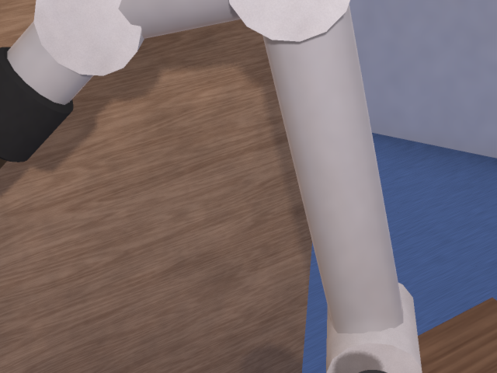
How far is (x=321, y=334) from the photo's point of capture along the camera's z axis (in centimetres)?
191.4

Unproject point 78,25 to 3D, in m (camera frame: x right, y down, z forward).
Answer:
(-0.111, -0.105, 0.504)

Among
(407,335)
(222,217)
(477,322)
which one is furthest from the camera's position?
(222,217)

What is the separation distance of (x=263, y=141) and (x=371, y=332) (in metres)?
0.448

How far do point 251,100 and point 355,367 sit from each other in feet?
1.443

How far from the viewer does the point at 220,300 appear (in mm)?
1072

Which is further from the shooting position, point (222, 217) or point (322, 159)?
point (222, 217)

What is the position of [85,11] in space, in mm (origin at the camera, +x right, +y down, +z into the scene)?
(-105, -113, 498)

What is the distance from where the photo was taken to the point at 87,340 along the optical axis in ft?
3.164

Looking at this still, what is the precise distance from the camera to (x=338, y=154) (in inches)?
19.20

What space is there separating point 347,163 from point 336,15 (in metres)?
0.104

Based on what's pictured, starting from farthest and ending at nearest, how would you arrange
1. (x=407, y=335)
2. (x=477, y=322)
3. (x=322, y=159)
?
1. (x=477, y=322)
2. (x=407, y=335)
3. (x=322, y=159)

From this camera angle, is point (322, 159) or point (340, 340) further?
point (340, 340)

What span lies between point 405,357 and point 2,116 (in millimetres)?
332

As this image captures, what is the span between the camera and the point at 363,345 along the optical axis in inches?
21.91

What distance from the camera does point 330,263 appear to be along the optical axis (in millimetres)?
540

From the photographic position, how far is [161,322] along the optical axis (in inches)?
40.32

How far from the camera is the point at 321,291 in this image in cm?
205.1

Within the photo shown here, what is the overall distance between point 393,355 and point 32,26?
34.5 centimetres

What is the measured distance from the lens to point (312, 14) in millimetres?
428

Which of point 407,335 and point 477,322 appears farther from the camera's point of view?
point 477,322

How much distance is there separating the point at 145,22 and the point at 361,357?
0.282 m

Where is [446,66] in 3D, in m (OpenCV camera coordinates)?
(0.658, -0.399, 2.567)
